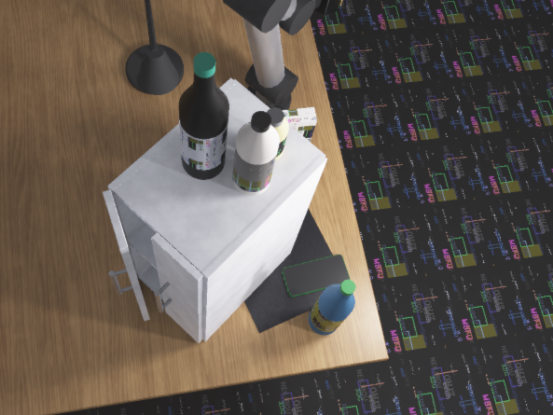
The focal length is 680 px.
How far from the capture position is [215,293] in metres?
1.27

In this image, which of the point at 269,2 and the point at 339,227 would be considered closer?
the point at 269,2

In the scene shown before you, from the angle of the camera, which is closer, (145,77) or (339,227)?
(145,77)

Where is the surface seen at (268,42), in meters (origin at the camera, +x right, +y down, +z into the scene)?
(-0.018, -0.356, 1.469)

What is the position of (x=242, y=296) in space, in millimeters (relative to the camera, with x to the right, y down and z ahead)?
(-78, 205, 1573)

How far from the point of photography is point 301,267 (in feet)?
5.55

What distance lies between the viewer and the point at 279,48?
154.4 centimetres

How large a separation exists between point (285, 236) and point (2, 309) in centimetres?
69.8

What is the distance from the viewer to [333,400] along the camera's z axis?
226.3 centimetres

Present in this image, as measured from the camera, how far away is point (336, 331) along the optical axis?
1.65 m

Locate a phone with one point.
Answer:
(314, 275)

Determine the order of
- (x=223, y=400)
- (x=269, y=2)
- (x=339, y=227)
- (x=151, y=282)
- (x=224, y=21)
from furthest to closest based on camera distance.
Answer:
(x=223, y=400) > (x=224, y=21) > (x=339, y=227) > (x=151, y=282) > (x=269, y=2)

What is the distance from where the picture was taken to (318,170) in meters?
1.23

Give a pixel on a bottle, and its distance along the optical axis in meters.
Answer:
[332, 308], 1.452 meters

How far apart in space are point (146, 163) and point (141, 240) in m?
0.27

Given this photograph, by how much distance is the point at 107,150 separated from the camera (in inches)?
69.57

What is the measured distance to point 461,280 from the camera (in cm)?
247.2

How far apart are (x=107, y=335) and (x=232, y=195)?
617 mm

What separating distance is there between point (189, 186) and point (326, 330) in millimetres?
595
